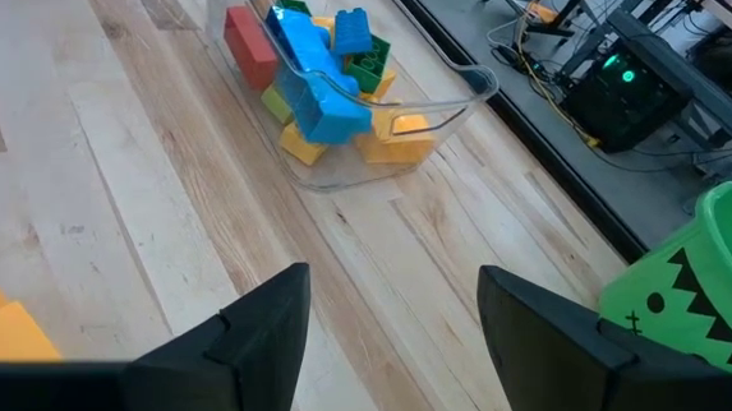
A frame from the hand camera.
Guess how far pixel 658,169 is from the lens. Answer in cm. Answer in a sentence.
Pixel 658,169 sits about 287.7 cm away.
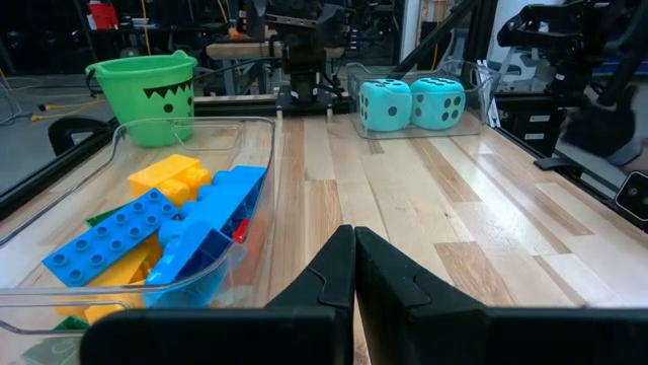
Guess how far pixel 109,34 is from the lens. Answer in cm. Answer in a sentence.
Pixel 109,34 sits about 391.3 cm away.
